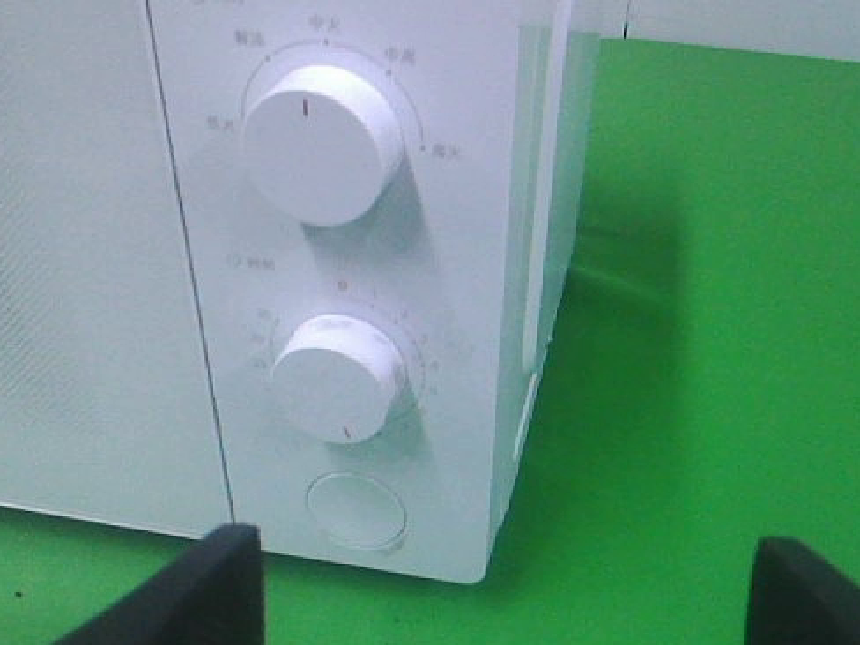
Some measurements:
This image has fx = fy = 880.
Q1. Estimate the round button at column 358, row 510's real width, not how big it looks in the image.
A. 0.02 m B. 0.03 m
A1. B

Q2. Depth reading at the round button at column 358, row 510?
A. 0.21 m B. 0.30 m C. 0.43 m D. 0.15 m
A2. B

